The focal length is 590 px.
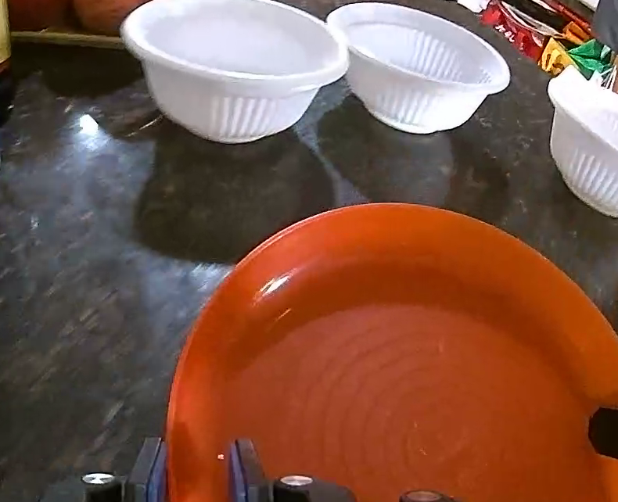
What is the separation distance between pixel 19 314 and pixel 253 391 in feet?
0.373

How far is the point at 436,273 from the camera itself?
23.1cm

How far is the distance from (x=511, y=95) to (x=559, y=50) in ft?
5.285

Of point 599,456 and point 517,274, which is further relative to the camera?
point 517,274

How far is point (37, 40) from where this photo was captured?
0.394 meters

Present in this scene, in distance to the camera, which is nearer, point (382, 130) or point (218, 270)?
point (218, 270)

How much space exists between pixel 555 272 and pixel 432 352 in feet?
0.214

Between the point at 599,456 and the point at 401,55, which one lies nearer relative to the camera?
the point at 599,456

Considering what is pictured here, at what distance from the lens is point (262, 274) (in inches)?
7.88

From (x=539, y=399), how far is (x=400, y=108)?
22.1 cm

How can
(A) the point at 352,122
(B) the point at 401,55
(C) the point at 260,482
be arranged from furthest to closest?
(B) the point at 401,55 > (A) the point at 352,122 > (C) the point at 260,482

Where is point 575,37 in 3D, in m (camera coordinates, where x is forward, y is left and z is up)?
(1.790, -0.947, 0.751)

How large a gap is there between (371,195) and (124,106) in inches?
6.48

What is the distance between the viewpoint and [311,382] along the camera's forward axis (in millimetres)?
191

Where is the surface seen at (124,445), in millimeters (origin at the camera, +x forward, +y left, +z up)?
(195, 66, -70)

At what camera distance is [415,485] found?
17.7cm

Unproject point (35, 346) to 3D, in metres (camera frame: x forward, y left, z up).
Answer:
(0.216, 0.110, -0.037)

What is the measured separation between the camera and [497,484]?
7.20 inches

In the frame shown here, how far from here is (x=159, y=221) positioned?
284mm

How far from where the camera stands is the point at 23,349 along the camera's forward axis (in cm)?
21.3

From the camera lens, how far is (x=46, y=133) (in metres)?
0.320

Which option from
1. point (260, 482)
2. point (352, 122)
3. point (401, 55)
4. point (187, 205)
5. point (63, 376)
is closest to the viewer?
point (260, 482)

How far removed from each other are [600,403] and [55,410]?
214 mm
